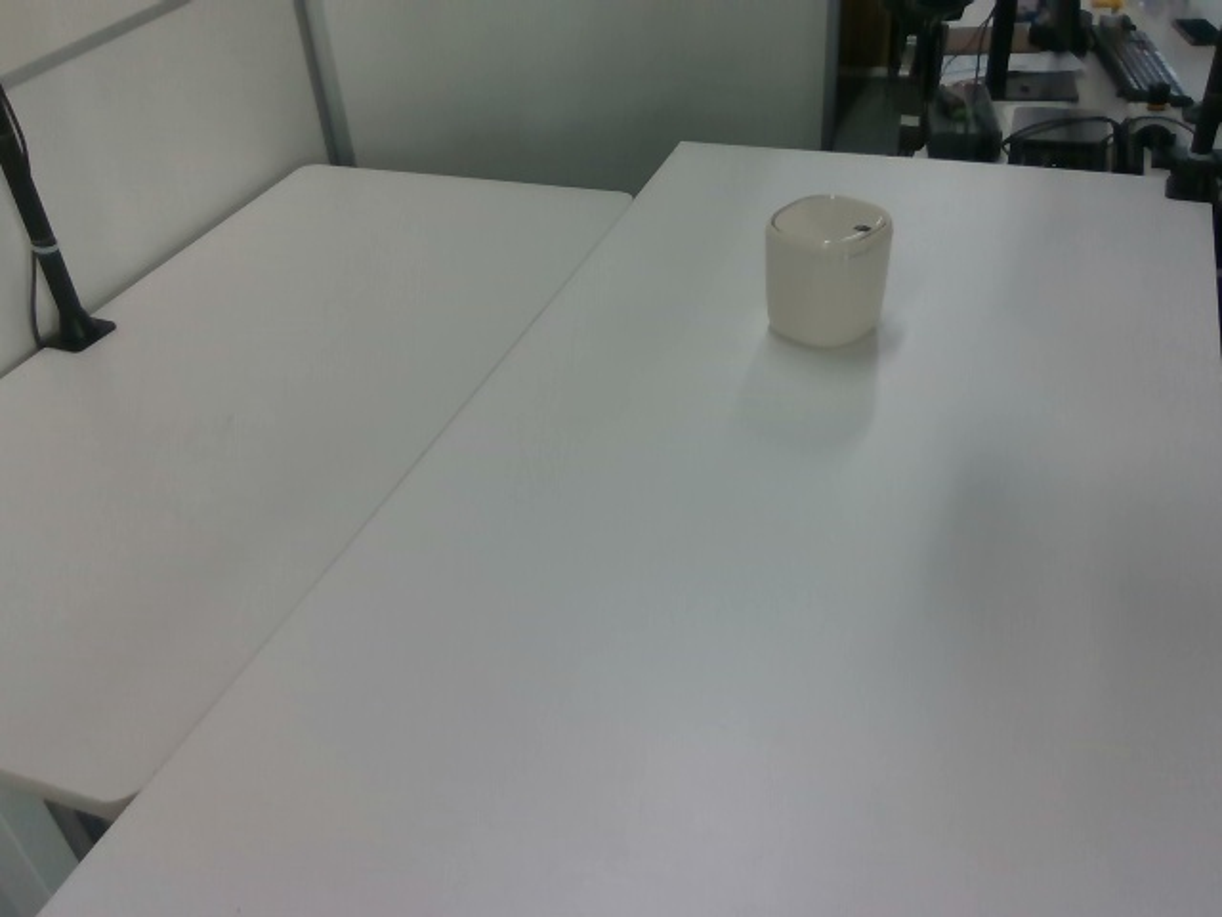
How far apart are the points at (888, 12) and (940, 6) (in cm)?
4.2
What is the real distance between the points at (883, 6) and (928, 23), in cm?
4.1
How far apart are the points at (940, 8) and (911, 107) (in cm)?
8.7
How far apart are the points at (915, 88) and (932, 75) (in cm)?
4.1
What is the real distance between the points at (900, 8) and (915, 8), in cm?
1.3
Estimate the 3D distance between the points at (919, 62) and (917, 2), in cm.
4.9
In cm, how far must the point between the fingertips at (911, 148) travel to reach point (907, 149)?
0.8
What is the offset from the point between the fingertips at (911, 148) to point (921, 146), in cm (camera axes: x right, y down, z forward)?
0.5, 0.2, -1.2
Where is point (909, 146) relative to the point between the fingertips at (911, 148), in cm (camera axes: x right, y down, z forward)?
-0.6, 0.2, -1.5
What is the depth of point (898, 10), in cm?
95.5
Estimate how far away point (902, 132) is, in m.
1.045
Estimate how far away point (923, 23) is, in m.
0.951
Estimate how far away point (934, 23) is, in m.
0.980
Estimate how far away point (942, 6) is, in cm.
94.3
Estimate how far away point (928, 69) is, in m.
0.991
